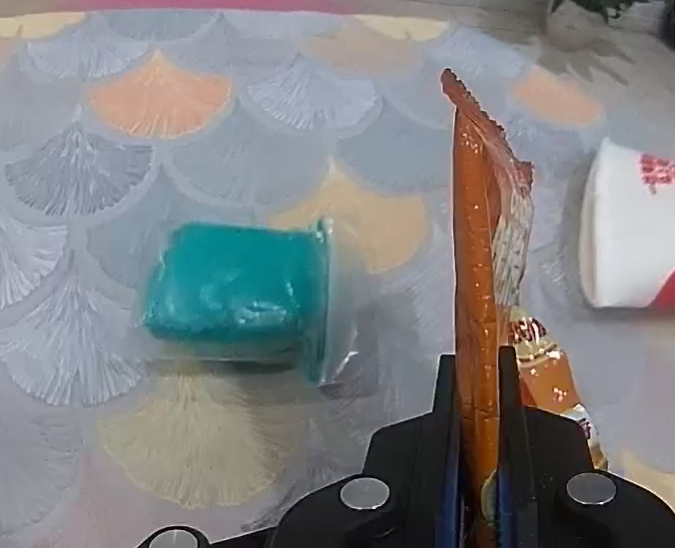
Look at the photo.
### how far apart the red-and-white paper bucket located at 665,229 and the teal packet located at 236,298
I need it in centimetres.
16 cm.

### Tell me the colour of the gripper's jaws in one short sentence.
The gripper's jaws are mostly black.

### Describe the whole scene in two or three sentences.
A black gripper is holding an orange packet upright over a surface covered in a scallop pattern of greys, yellows and oranges. To the left lies a teal block in clear wrapping, and to the right is part of a white and red cup-like container. Another orange wrapped item lies partly hidden behind the gripper.

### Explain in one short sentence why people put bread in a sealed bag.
A sealed bag keeps bread from drying out too quickly.

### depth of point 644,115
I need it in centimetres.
172 cm.

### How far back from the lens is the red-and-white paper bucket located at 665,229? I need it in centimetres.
21 cm.

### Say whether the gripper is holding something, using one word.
Yes

